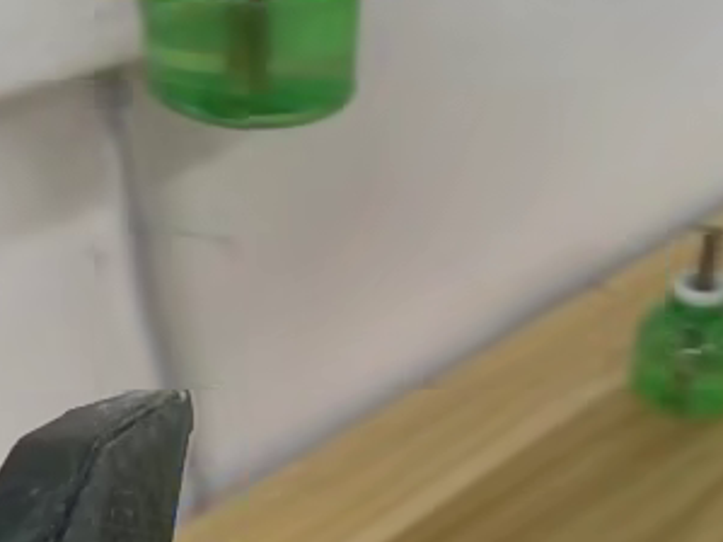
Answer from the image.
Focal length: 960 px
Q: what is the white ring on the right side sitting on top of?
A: a small green bottle
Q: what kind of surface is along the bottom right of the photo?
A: a light wood-look surface
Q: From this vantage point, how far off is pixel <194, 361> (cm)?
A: Roughly 30.6 cm.
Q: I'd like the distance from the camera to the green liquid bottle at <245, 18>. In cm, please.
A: Roughly 16.8 cm.
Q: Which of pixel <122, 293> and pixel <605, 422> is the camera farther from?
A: Pixel <605, 422>.
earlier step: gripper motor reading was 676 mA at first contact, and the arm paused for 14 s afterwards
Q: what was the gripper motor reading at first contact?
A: 676 mA
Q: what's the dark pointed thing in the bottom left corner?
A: it looks like the tip of the gripper's finger.
